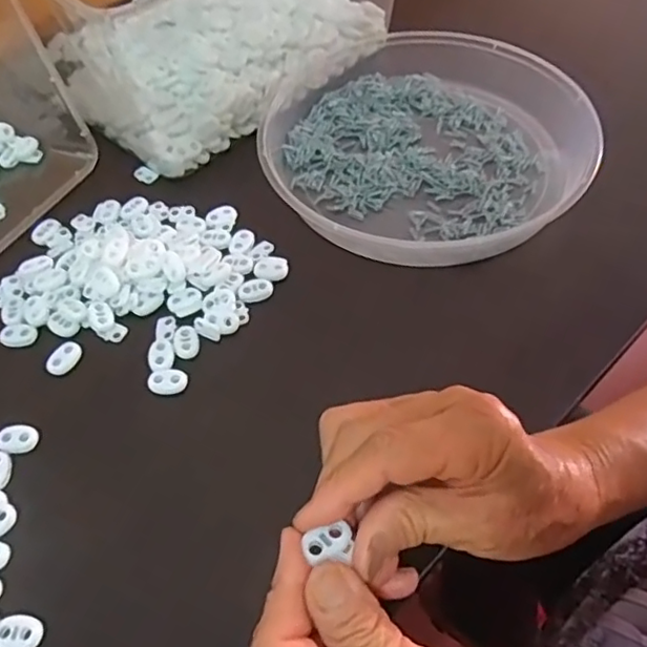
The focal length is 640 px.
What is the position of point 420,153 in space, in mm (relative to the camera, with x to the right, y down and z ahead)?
(74, -129, 482)

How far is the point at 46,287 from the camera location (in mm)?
416

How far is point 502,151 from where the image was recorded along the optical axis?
47.8cm

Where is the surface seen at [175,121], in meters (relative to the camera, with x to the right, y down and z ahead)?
(-0.113, -0.155, 0.485)

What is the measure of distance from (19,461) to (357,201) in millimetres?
274

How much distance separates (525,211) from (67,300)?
1.023 ft

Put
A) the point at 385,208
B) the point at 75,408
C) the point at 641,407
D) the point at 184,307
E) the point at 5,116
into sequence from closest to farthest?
the point at 641,407 → the point at 75,408 → the point at 184,307 → the point at 385,208 → the point at 5,116

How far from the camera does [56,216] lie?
0.467m

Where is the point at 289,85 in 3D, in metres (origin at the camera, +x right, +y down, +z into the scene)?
(-0.027, -0.190, 0.507)

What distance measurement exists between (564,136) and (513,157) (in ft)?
0.145

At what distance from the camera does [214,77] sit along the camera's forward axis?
0.486 m

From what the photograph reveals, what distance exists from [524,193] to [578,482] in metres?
0.246

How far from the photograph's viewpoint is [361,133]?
50.1cm

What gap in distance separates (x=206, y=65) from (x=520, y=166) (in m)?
0.252

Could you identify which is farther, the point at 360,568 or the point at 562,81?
the point at 562,81

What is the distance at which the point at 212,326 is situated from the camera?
0.393 m

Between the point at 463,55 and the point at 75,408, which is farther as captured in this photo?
the point at 463,55

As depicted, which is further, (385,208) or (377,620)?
(385,208)

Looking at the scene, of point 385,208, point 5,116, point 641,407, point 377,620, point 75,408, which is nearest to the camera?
point 377,620

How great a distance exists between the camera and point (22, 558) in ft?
1.047

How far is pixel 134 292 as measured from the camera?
0.409m

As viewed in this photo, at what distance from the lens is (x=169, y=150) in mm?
476

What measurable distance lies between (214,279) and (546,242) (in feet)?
0.710
